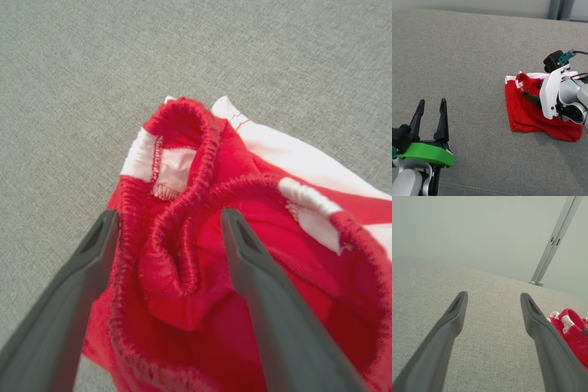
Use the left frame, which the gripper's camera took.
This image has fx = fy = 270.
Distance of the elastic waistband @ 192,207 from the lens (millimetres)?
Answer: It's roughly 111 mm from the lens.
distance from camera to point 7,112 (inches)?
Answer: Depth: 7.2 in.
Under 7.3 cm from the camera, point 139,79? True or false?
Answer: False
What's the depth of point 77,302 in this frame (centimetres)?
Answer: Around 6.5 cm.
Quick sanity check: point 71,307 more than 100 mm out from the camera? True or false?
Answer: False
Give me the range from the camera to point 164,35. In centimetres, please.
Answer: The camera is 18.3 cm from point 164,35.
